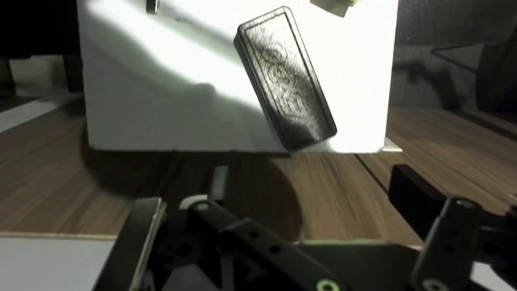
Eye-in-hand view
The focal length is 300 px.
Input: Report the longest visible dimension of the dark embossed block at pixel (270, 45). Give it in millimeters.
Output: 130 mm
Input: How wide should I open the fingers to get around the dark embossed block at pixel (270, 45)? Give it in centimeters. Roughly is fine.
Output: 6 cm
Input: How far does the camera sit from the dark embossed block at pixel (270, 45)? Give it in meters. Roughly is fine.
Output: 0.28 m
